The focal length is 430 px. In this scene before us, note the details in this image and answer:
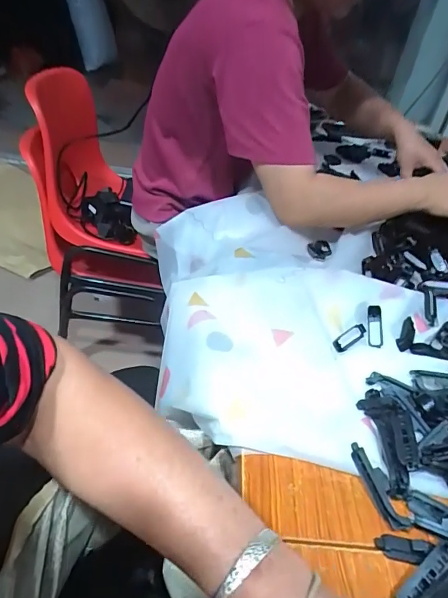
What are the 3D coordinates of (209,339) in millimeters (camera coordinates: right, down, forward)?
(-17, 46, 485)

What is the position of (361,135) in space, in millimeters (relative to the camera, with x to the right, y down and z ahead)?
(343, -407, 1064)

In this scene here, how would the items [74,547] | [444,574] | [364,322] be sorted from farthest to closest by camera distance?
1. [364,322]
2. [74,547]
3. [444,574]

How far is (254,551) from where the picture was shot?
0.256 meters

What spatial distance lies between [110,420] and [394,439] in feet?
0.892

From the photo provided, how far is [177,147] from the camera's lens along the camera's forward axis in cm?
77.6

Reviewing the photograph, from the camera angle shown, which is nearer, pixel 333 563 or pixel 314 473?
pixel 333 563

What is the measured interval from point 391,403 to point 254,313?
6.95 inches

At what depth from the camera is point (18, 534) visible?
1.196 feet

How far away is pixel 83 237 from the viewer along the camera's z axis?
36.95 inches

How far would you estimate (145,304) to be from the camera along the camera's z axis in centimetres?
100.6

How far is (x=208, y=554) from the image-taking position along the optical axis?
0.254 meters

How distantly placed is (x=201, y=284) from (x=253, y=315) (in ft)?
0.313

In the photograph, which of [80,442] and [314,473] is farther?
[314,473]

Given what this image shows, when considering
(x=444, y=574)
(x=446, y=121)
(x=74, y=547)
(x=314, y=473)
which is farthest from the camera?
(x=446, y=121)

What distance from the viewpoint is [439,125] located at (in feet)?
5.839

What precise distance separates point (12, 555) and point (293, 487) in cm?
24.4

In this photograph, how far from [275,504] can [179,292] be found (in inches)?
11.56

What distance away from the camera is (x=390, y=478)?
38.2cm

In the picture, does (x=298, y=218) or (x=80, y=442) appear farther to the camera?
(x=298, y=218)

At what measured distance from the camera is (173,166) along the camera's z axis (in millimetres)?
857

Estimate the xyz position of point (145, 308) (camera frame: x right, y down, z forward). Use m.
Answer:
(-0.186, 0.023, 1.011)

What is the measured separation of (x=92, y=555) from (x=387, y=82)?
2234 mm
